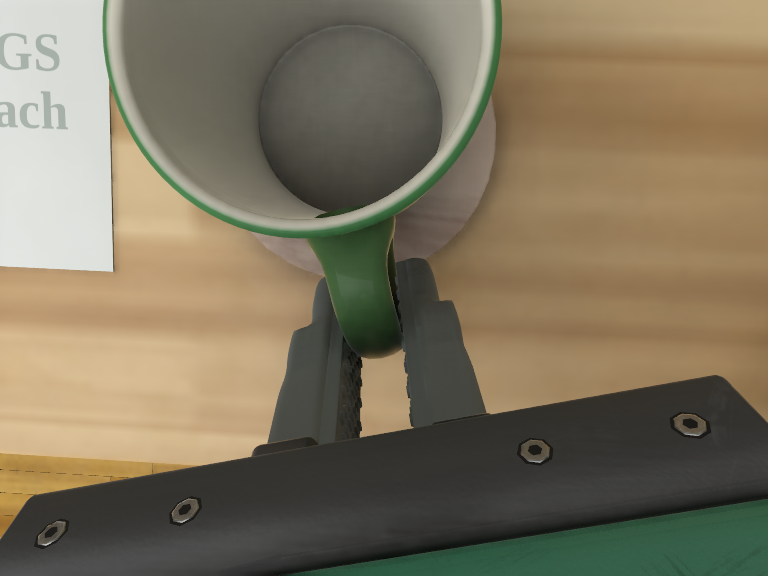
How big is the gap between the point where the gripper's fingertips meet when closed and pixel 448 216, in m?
0.05

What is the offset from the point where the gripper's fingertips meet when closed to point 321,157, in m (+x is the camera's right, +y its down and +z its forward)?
(-0.021, -0.050, 0.024)

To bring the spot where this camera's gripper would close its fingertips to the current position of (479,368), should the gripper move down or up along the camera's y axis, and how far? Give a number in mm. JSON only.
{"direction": "down", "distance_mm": 32}

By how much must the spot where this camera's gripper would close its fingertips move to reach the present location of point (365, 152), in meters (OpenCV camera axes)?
(-0.005, -0.052, 0.023)

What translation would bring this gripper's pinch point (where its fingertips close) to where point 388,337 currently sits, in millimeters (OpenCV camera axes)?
(3, 11, -41)

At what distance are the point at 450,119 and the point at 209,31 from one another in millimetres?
71

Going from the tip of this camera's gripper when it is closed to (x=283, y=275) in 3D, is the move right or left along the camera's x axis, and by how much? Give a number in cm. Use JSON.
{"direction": "left", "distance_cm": 4.0}

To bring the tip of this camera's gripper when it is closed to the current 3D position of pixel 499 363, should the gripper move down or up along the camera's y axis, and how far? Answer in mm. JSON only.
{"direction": "down", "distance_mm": 30}

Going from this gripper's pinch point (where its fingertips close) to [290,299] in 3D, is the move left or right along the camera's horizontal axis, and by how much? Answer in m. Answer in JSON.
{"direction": "left", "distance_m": 0.037}

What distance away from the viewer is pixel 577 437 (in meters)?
0.07

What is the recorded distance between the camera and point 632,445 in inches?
2.63

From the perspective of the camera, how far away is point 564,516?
2.37 inches

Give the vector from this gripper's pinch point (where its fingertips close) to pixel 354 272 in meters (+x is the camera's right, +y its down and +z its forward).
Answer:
(-0.005, -0.005, -0.051)

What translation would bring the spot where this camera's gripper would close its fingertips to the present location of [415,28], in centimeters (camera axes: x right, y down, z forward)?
(1.2, -8.5, -0.3)

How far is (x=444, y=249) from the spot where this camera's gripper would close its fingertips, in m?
0.05

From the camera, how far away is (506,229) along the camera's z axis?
8.00 inches

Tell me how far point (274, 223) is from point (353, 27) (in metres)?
0.11

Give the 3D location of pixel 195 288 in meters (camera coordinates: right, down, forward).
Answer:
(-0.079, 0.000, 0.211)

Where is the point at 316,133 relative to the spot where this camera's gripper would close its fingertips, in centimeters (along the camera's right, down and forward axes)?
(-2.3, -5.9, 2.3)

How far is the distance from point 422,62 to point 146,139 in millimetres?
113
